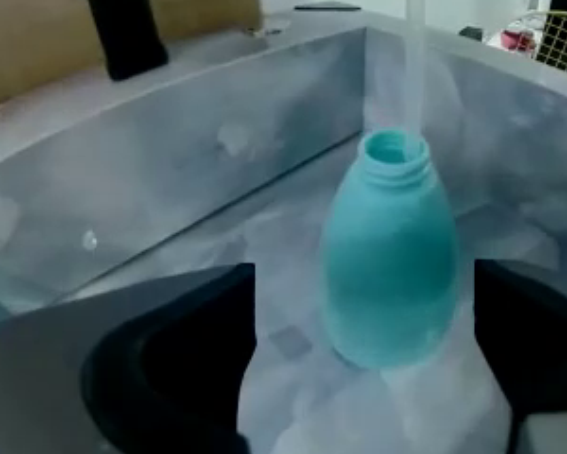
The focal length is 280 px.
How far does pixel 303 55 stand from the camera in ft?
0.71

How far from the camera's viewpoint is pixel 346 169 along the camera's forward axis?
29.8cm

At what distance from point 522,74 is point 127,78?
1.005 feet

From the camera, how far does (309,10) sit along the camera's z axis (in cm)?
28.5

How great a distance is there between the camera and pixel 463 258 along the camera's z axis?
21.1cm

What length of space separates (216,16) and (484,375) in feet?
1.35

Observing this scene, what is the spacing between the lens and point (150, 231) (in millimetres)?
259

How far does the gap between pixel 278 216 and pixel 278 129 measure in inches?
3.18

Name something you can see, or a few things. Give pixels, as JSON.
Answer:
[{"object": "spray bottle", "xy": [388, 258]}]

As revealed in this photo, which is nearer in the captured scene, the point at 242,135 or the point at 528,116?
the point at 528,116

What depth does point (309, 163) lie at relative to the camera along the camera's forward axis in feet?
1.02

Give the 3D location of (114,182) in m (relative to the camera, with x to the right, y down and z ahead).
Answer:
(-0.126, -0.025, 0.209)

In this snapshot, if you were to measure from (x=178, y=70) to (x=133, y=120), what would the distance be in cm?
5.0

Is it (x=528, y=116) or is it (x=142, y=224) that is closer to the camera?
(x=528, y=116)

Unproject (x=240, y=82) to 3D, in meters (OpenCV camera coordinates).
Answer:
(-0.038, -0.109, 0.206)

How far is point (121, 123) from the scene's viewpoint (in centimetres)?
18.2

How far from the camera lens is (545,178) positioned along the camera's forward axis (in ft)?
0.55

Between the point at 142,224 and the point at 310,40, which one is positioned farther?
the point at 142,224
